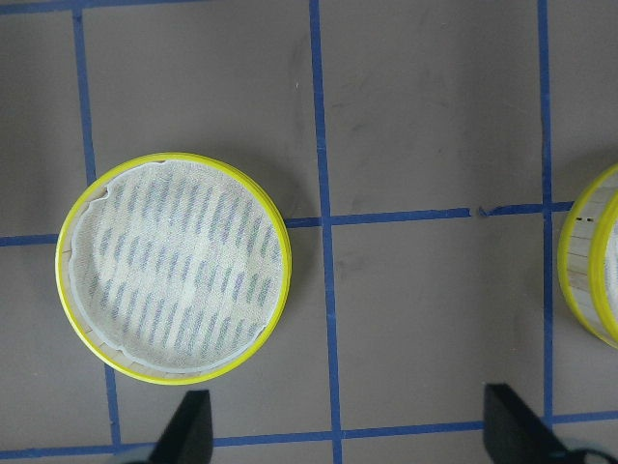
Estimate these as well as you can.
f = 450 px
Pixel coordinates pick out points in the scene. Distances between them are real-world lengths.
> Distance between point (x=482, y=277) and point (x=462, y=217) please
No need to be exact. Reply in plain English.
Around 70 millimeters, point to point.
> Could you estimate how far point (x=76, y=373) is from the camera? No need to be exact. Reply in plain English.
That's 489 millimeters.
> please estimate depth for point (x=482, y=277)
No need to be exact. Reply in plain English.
Approximately 487 millimeters.
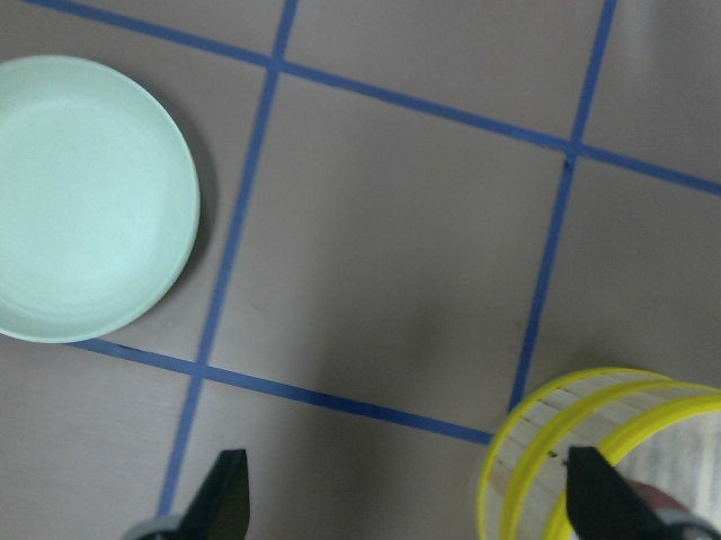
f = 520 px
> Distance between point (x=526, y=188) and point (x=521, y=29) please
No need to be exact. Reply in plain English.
Around 131 millimeters, point to point.
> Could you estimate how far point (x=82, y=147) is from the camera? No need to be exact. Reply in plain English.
That's 394 millimeters.
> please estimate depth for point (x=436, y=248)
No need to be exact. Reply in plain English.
Approximately 412 millimeters.
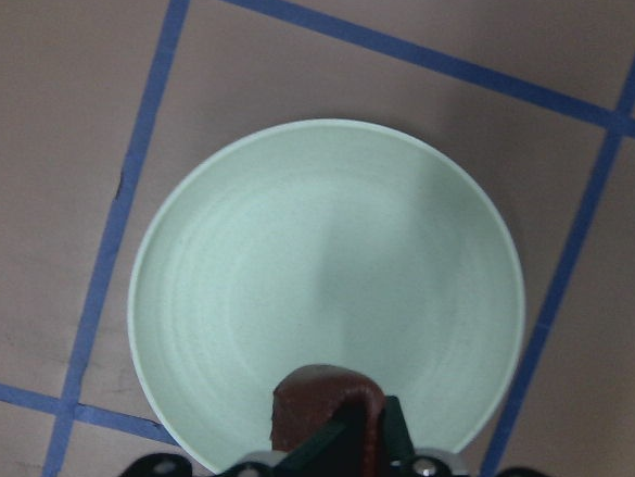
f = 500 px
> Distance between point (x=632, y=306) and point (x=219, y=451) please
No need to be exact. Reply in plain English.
Around 243 millimeters, point to point.
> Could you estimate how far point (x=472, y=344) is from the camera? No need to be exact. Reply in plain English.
That's 273 millimeters.
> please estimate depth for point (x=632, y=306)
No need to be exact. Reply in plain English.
Approximately 282 millimeters.
